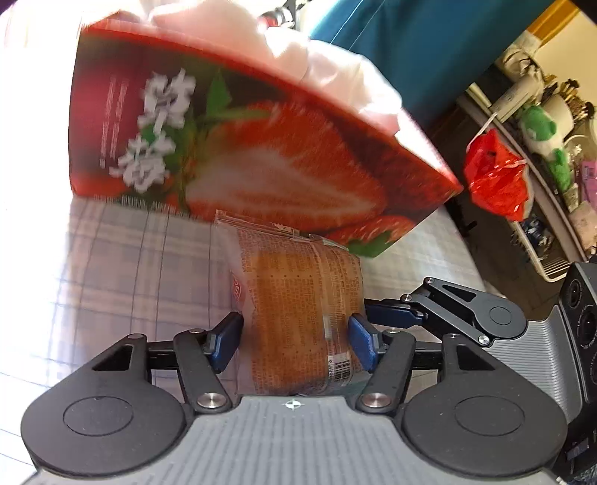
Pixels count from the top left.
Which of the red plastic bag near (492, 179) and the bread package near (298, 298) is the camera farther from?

The red plastic bag.

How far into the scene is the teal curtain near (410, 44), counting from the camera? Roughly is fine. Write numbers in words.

Thirty-four centimetres.

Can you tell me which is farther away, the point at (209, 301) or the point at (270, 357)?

The point at (209, 301).

